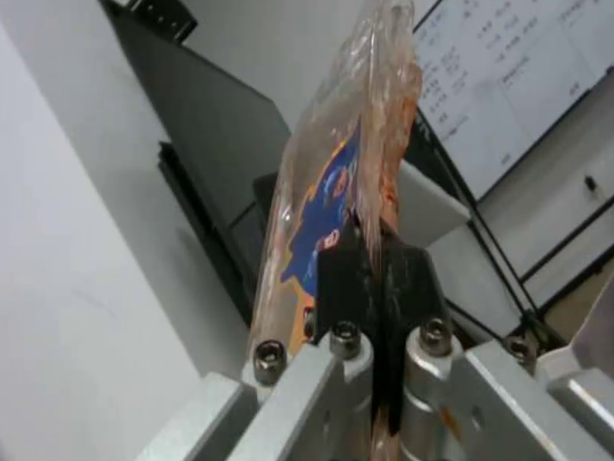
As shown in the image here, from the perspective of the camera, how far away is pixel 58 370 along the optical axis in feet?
2.88

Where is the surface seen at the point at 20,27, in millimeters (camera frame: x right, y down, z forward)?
(-633, -338, 887)

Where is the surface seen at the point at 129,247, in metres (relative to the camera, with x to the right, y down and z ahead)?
(-0.372, 0.027, 0.822)

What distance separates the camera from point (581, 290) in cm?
244.7

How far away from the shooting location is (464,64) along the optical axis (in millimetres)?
2488

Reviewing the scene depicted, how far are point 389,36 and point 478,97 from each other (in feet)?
8.77

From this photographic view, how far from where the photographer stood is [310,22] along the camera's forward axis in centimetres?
286.6

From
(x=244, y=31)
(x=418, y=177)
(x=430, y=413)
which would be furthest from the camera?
(x=244, y=31)

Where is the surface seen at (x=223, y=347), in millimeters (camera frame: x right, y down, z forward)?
(-194, 207, 899)

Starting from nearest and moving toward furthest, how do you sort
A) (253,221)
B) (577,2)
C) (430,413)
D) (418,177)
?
(430,413)
(253,221)
(418,177)
(577,2)

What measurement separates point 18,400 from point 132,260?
0.40 metres

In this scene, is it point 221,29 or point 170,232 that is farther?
point 221,29

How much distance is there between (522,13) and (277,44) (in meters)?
1.73

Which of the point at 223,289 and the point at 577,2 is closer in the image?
the point at 223,289

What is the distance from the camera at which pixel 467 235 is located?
105.06 inches

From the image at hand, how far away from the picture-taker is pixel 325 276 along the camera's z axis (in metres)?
0.11

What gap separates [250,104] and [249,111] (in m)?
0.06

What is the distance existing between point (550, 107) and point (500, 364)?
9.409ft

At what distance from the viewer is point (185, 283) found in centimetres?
90.5

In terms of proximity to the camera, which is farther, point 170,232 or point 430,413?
point 170,232

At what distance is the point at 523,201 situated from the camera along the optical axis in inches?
100.48

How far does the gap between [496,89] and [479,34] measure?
29.7 cm

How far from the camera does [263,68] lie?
2.99m
